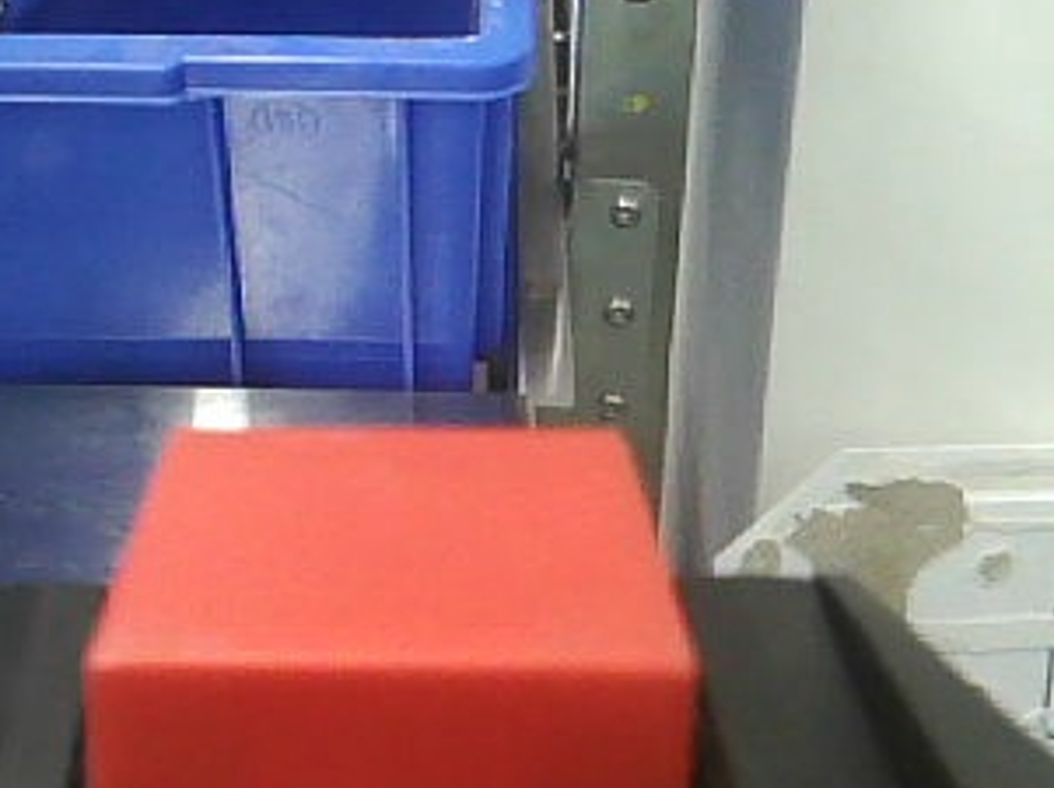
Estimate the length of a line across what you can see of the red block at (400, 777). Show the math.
Actual size ≈ 3.0 cm
Edges: (85, 777), (691, 777)
Size in pixels = 691 − 85 = 606 px
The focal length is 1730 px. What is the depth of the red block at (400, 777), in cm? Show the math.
Distance from the camera = focal length × actual size / size in pixels = 1730 × 3.0 / 606 = 8.6 cm
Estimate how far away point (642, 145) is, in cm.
73.6
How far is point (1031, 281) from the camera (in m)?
0.840
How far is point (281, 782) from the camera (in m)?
0.087
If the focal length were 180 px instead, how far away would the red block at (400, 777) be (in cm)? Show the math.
Distance from the camera = focal length × actual size / size in pixels = 180 × 3.0 / 606 = 0.9 cm
